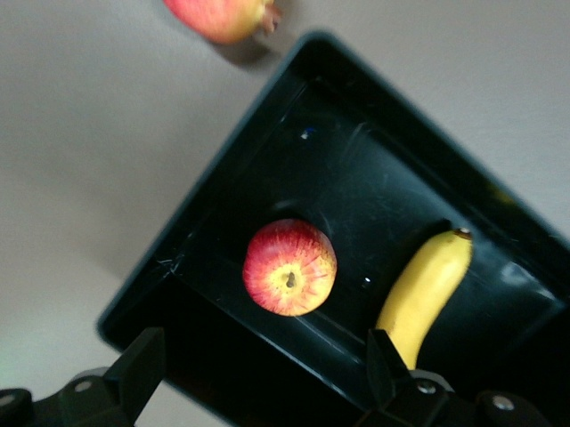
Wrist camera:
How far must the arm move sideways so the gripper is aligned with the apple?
Right by 1.2 cm.
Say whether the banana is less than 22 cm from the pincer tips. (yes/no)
Yes.
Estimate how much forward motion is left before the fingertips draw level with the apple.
Around 8.5 cm.
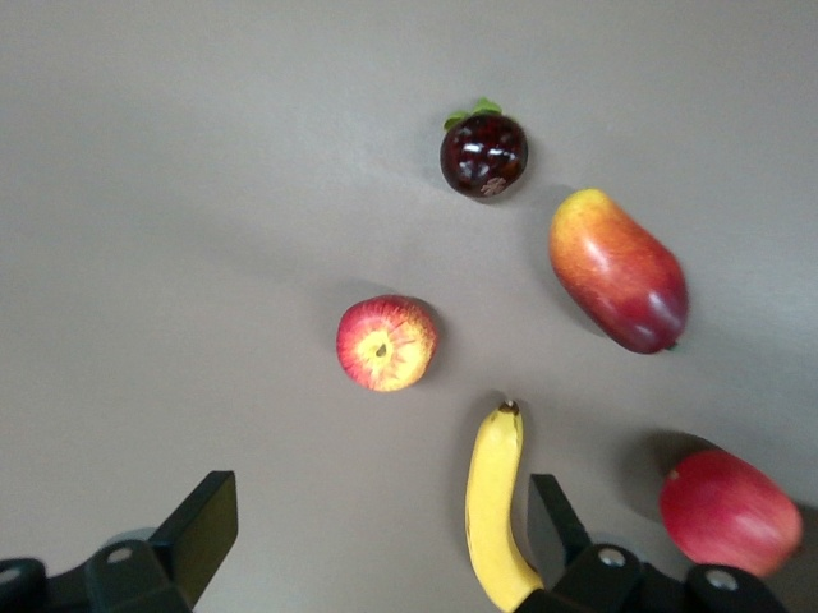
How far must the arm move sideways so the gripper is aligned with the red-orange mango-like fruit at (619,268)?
Right by 14.2 cm.
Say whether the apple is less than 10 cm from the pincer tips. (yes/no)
No.
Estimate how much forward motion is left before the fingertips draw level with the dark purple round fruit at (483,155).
Around 18.0 cm.
